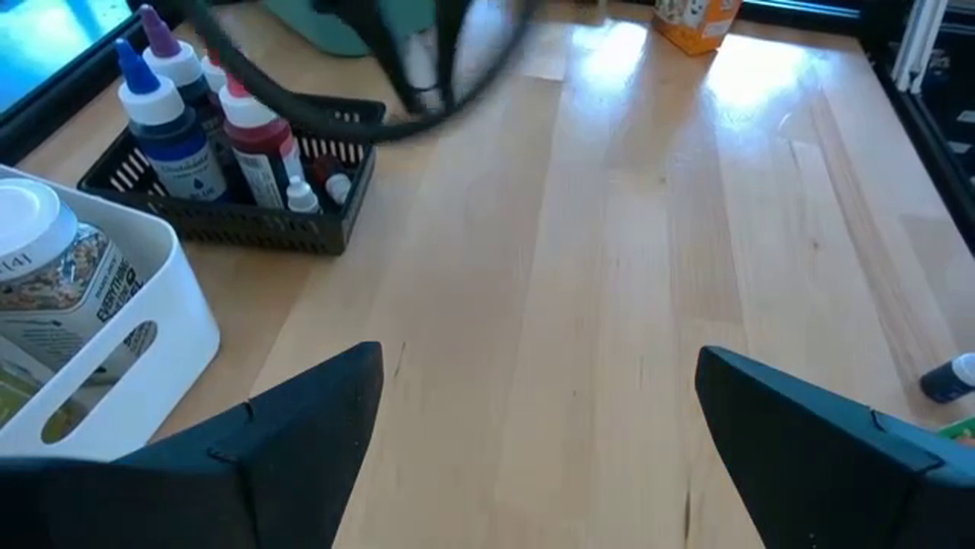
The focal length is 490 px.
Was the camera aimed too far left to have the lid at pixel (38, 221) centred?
no
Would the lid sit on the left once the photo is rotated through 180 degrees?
no
